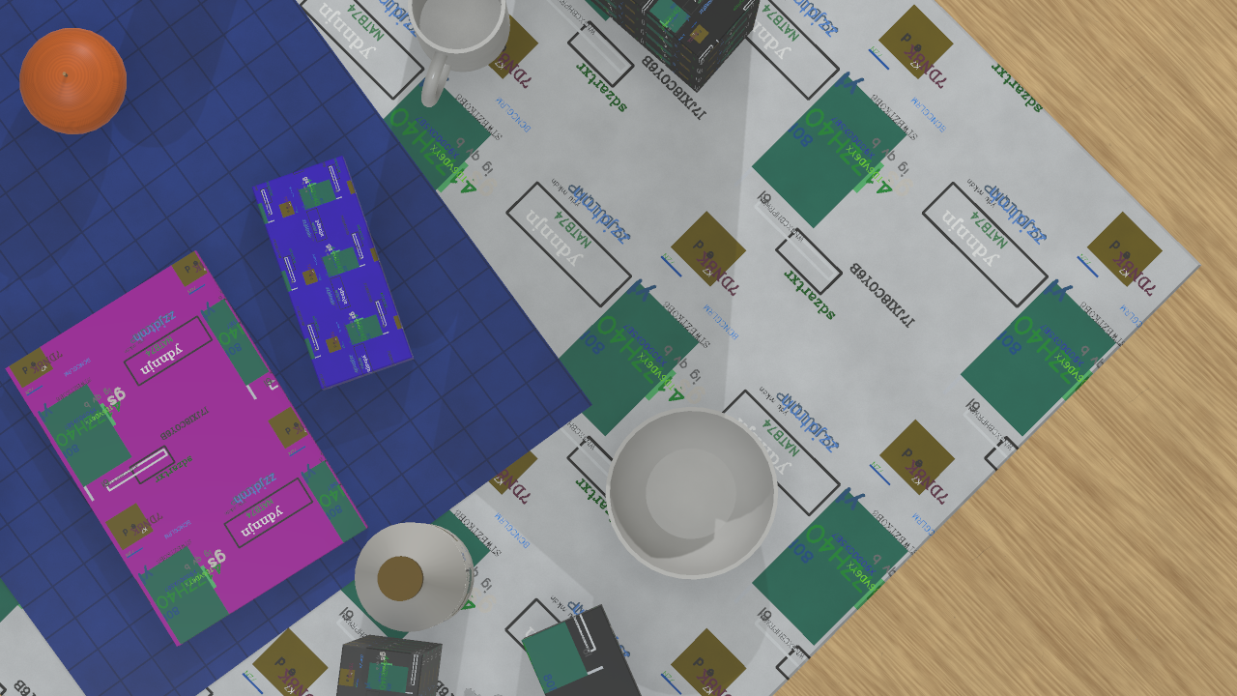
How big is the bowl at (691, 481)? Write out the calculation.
Real size ≈ 12.5 cm
Edge pixels: (691, 407), (691, 578)
Size in pixels = 578 - 407 = 171 px
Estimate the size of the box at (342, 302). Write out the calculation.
Real size ≈ 15.9 cm
Edge pixels: (297, 171), (367, 374)
Size in pixels = sqrt((367 - 297)^2 + (374 - 171)^2) = 215 px
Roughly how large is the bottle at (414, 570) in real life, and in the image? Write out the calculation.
Real size ≈ 7.4 cm
Edge pixels: (414, 523), (414, 630)
Size in pixels = 630 - 523 = 107 px
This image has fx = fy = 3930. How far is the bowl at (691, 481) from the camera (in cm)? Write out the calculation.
Depth = focal length * real size / size in pixels = 3930 * 12.5 / 171 = 287.3 cm
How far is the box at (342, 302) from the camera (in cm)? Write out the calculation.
Depth = focal length * real size / size in pixels = 3930 * 15.9 / 215 = 290.6 cm
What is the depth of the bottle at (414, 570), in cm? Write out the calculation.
Depth = focal length * real size / size in pixels = 3930 * 7.4 / 107 = 271.8 cm
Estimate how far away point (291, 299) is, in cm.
290.1
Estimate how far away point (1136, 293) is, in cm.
292.6
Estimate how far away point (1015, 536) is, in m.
3.718
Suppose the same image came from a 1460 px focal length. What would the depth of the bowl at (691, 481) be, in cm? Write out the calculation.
Depth = focal length * real size / size in pixels = 1460 * 12.5 / 171 = 106.7 cm
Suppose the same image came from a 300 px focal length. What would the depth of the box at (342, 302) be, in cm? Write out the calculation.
Depth = focal length * real size / size in pixels = 300 * 15.9 / 215 = 22.2 cm
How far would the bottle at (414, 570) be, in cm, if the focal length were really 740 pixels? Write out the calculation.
Depth = focal length * real size / size in pixels = 740 * 7.4 / 107 = 51.2 cm
